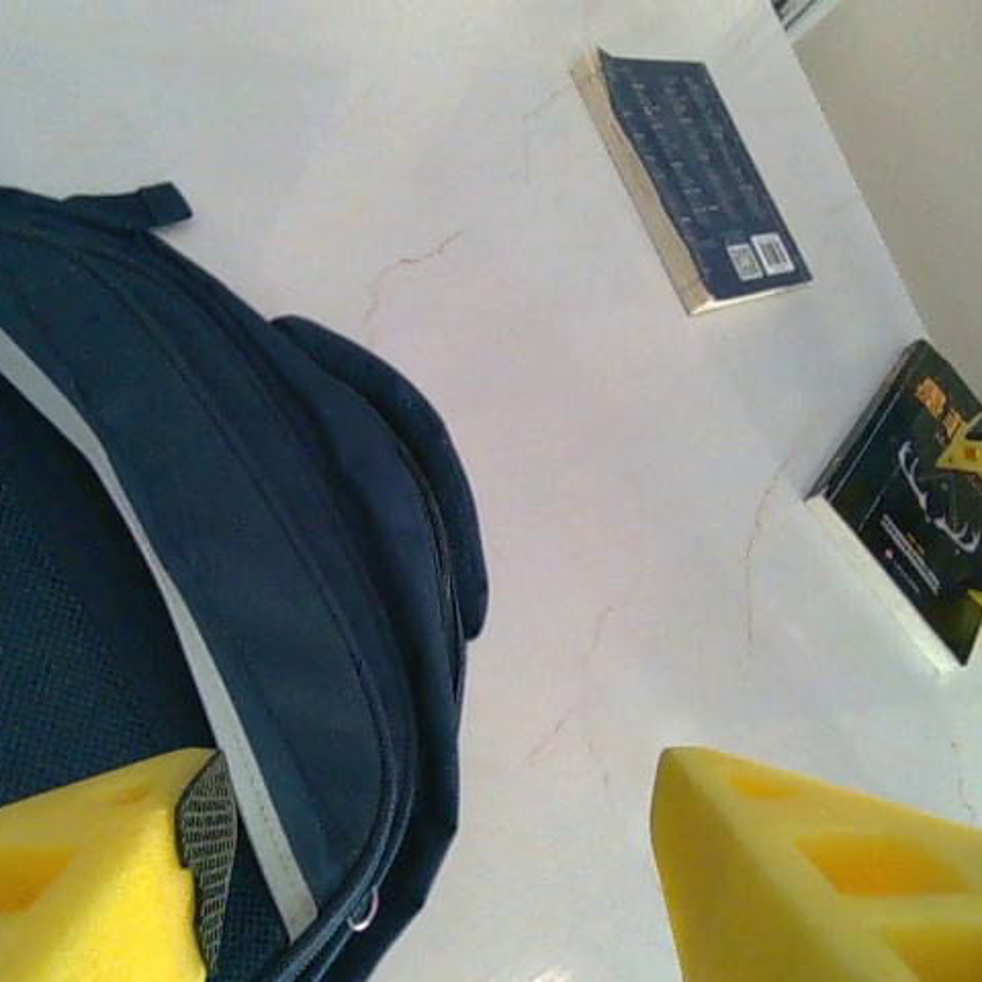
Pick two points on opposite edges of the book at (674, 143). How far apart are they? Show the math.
Real size ~ 18.5 cm
Endpoints: (633, 60), (752, 298)
Size in pixels = sqrt((752 - 633)**2 + (298 - 60)**2) = 266 px
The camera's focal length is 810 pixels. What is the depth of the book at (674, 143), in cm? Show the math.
Depth = focal length * real size / size in pixels = 810 * 18.5 / 266 = 56.3 cm
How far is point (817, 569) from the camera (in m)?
0.495
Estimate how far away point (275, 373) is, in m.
0.286
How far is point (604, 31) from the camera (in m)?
0.564
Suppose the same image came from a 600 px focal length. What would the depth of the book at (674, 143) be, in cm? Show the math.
Depth = focal length * real size / size in pixels = 600 * 18.5 / 266 = 41.7 cm
